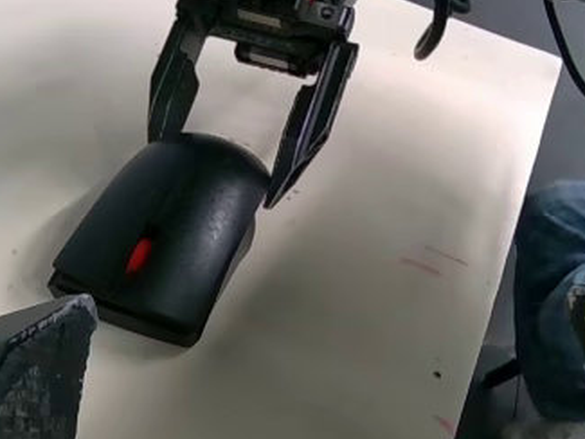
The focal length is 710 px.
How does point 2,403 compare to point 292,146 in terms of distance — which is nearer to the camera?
point 2,403

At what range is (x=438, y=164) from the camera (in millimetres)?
438

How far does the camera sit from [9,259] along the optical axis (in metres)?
0.263

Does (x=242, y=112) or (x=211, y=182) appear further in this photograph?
(x=242, y=112)

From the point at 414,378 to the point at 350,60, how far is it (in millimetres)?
147

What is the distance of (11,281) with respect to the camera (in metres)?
0.253

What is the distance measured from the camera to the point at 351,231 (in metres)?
0.345

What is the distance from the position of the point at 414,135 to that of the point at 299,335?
234 mm

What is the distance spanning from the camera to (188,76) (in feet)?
1.102

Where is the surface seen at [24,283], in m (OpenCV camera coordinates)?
(-0.098, 0.023, 0.254)

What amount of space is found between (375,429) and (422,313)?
7.6cm

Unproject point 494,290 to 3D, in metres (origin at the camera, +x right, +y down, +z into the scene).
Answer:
(0.095, 0.034, 0.336)

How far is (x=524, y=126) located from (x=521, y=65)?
0.556 feet

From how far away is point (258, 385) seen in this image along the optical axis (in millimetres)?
241

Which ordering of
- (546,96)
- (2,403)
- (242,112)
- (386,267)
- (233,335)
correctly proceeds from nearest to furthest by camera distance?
(2,403), (233,335), (386,267), (242,112), (546,96)

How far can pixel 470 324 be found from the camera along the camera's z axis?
12.06 inches

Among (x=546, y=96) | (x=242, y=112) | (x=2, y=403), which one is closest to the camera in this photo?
(x=2, y=403)

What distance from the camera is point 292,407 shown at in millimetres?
236

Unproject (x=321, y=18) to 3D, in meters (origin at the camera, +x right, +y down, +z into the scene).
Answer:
(0.013, -0.089, 0.318)

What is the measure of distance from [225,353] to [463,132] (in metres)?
0.302

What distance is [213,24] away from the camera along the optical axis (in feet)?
1.089

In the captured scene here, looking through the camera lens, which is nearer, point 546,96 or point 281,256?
point 281,256

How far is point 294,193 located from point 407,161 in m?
0.102
